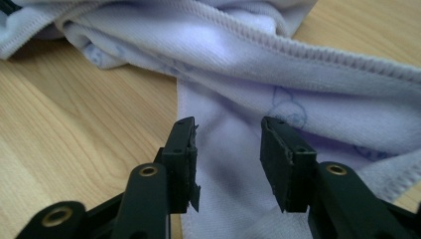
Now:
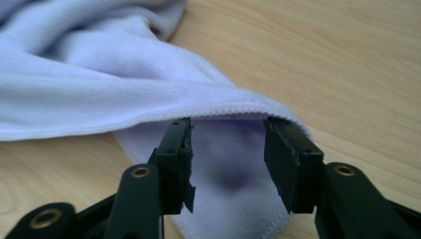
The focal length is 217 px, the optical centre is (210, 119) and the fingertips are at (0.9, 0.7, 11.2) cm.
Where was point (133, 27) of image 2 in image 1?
[263, 26]
